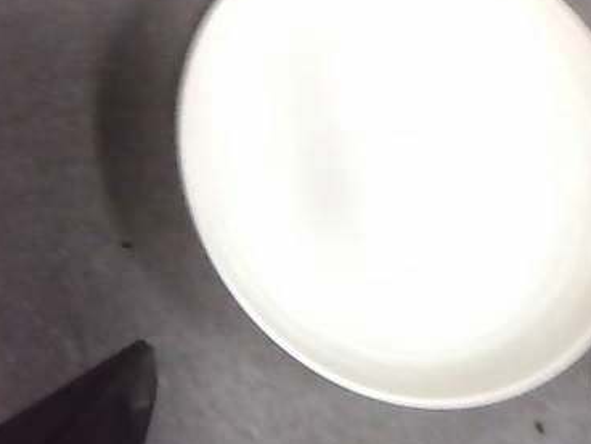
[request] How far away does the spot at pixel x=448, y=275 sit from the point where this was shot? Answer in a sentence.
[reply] The spot at pixel x=448, y=275 is at a depth of 12 inches.
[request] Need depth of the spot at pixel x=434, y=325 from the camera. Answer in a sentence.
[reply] From the lens, the spot at pixel x=434, y=325 is about 12 inches away.
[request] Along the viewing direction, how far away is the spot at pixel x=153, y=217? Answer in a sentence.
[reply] The camera's distance to the spot at pixel x=153, y=217 comes out to 11 inches.
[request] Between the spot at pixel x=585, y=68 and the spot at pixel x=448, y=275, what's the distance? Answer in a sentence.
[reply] The distance from the spot at pixel x=585, y=68 to the spot at pixel x=448, y=275 is 5 inches.
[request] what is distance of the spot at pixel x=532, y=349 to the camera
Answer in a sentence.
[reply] The spot at pixel x=532, y=349 sits 11 inches from the camera.
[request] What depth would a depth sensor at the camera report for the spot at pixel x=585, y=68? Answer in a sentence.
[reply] The range from the camera to the spot at pixel x=585, y=68 is 13 inches.
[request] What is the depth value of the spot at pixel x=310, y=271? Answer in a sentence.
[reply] The scene depth at the spot at pixel x=310, y=271 is 12 inches.
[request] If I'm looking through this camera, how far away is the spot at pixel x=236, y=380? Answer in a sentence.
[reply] Looking through the camera, the spot at pixel x=236, y=380 is about 11 inches away.
